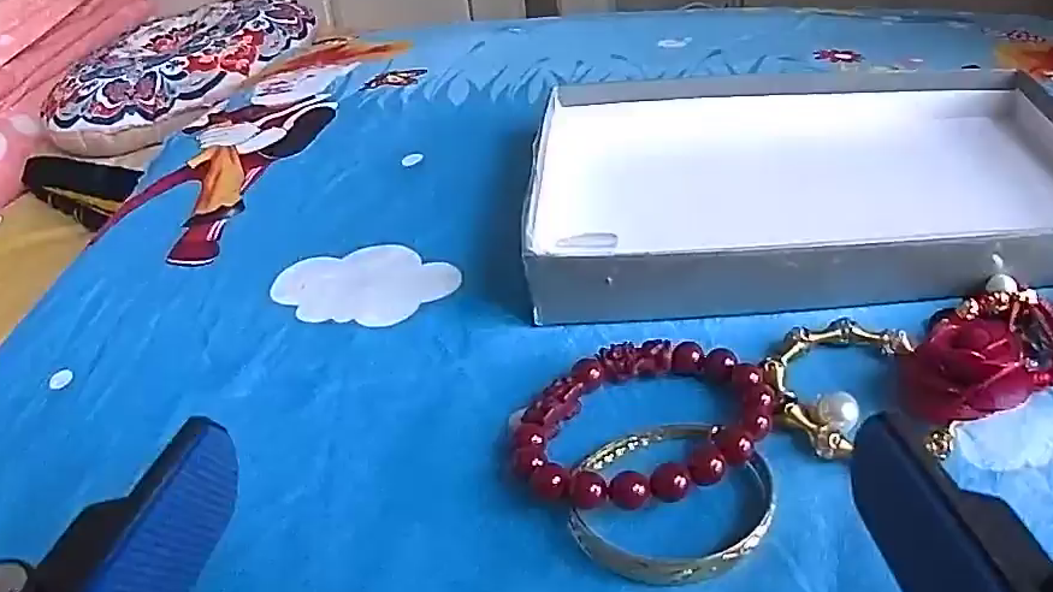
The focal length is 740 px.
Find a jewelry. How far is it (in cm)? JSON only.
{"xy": [725, 447], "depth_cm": 20.8}
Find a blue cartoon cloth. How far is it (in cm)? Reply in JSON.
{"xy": [309, 273], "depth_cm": 33.5}
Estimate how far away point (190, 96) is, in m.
0.723
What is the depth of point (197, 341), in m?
0.296
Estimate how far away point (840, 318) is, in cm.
25.6
